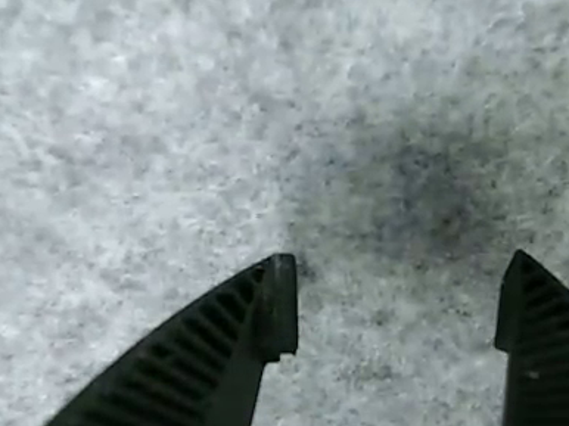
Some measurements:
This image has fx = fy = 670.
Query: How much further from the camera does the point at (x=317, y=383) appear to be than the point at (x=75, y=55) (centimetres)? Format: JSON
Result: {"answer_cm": 3.3}
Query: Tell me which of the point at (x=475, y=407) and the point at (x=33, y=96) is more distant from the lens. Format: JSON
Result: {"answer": "point at (x=475, y=407)"}
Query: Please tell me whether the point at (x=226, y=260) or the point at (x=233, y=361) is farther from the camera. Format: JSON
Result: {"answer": "point at (x=226, y=260)"}
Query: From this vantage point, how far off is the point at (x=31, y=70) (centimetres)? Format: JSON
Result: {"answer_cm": 10.9}
